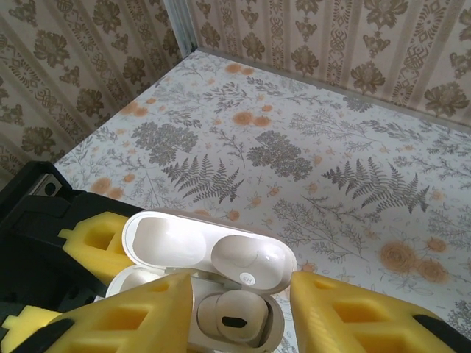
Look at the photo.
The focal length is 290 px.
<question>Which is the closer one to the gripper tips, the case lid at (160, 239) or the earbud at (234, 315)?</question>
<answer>The earbud.</answer>
